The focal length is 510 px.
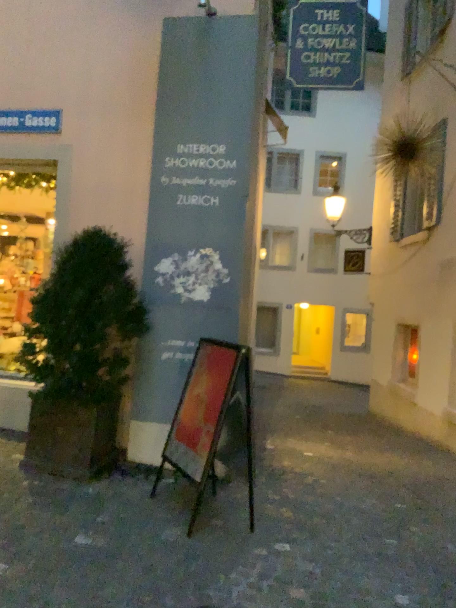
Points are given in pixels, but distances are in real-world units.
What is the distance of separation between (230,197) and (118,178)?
3.37 ft

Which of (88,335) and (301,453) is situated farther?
(301,453)

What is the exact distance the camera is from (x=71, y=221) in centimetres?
440

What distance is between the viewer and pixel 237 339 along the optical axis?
409cm

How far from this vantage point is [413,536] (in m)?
3.26

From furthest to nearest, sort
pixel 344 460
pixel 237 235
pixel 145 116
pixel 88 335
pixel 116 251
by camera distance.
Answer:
pixel 344 460 → pixel 145 116 → pixel 237 235 → pixel 116 251 → pixel 88 335

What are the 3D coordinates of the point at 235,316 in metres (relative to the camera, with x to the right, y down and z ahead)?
(0.07, 0.15, 4.13)

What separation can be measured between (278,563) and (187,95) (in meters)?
3.53

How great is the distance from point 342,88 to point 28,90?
2.83m

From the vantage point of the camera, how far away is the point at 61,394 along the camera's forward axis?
11.4ft

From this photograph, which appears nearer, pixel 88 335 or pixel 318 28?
pixel 88 335

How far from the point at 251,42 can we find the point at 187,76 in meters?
0.60

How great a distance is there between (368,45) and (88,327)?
11.5 ft

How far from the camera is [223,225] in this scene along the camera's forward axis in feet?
13.7

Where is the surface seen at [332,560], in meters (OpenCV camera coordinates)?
(0.57, 1.43, 2.76)

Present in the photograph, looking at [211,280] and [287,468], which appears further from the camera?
[287,468]

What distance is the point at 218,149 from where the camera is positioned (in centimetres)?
421

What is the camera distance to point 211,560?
8.44 feet

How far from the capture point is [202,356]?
3.45 meters

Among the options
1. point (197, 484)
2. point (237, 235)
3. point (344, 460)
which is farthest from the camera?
point (344, 460)

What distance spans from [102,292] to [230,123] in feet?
5.80

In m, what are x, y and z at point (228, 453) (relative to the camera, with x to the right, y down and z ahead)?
(0.01, 1.01, 3.28)

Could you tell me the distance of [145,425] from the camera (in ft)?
13.6
